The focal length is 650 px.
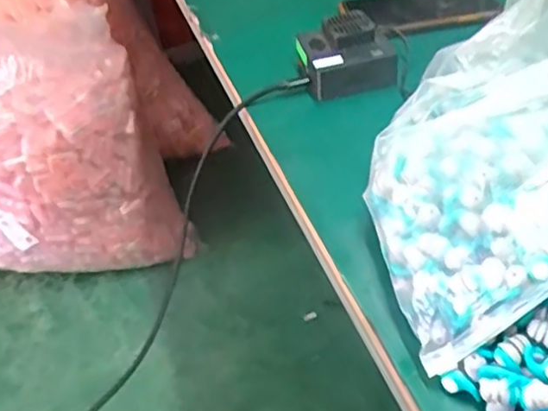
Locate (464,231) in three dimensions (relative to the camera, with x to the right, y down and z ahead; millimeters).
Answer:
(111, 15, 379)

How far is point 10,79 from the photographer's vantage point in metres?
1.085

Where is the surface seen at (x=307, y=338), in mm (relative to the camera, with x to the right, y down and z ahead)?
(64, 252, 1244)

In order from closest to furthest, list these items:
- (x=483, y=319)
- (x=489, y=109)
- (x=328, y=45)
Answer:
(x=483, y=319) < (x=489, y=109) < (x=328, y=45)

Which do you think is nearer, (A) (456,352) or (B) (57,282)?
(A) (456,352)

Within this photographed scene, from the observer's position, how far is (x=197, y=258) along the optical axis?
4.792 feet

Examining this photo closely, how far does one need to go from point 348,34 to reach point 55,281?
1063 millimetres

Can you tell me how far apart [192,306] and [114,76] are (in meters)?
0.509

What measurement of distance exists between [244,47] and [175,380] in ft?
2.371

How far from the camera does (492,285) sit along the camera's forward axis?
1.137 feet

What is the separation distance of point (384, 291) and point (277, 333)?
35.22 inches

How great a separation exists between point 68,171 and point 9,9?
529 millimetres

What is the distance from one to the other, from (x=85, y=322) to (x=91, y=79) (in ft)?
1.736

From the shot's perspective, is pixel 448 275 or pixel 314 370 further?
pixel 314 370

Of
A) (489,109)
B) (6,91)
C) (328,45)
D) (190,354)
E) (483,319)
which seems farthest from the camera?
(190,354)

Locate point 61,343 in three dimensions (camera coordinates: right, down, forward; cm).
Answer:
(-45.3, 29.4, 139.8)

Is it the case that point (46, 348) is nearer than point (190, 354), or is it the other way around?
point (190, 354)

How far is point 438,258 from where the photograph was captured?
1.237ft

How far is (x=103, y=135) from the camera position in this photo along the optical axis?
48.04 inches

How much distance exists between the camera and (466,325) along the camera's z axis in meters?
0.358

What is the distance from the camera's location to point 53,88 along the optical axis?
119.6 cm

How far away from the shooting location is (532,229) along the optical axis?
34.5 cm

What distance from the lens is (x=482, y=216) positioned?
36.7 centimetres
